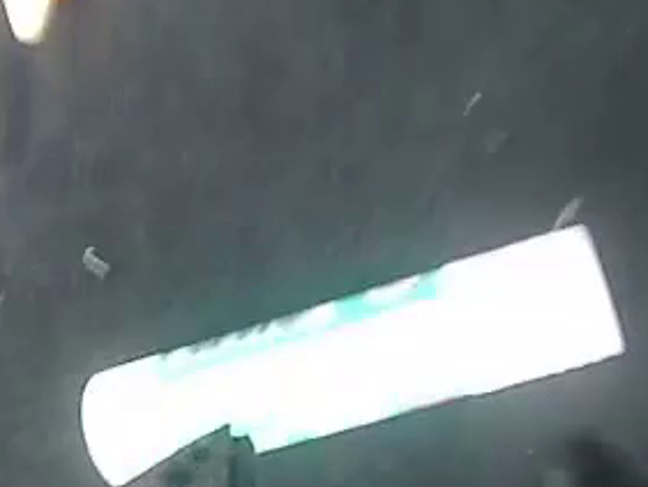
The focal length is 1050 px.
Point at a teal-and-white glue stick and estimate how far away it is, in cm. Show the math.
Pixel: (510, 315)
Opposite edges: (89, 442), (608, 286)
Apparent span = √((608 − 89)² + (442 − 286)²) = 542 px
Actual span ≈ 9.0 cm
Depth = focal length × actual span ÷ apparent span = 1050 × 9.0 ÷ 542 = 17.4 cm
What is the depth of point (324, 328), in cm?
16.8
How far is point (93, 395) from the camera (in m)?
0.178
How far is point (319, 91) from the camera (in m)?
0.152
